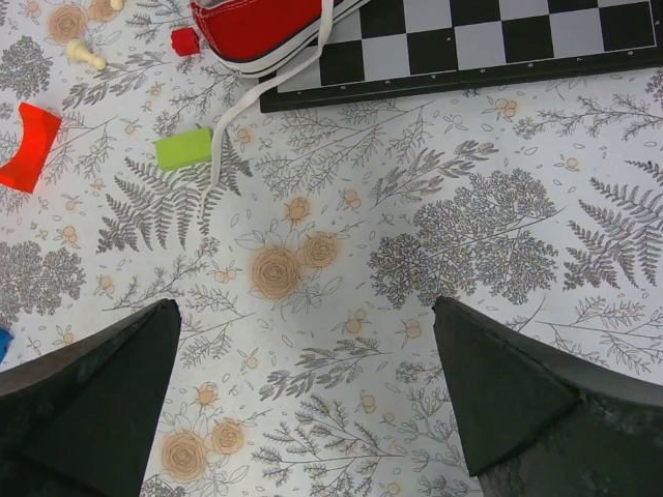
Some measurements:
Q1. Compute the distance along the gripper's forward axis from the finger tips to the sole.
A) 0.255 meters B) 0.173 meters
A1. A)

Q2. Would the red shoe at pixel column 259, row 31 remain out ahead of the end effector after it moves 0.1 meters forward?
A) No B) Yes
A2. B)

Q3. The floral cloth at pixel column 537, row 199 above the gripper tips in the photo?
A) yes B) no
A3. A)

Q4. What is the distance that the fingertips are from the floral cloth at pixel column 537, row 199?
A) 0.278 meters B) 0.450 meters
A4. A)

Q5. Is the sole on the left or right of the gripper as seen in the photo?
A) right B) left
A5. B)

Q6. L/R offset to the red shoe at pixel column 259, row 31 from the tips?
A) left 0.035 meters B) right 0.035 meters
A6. A)

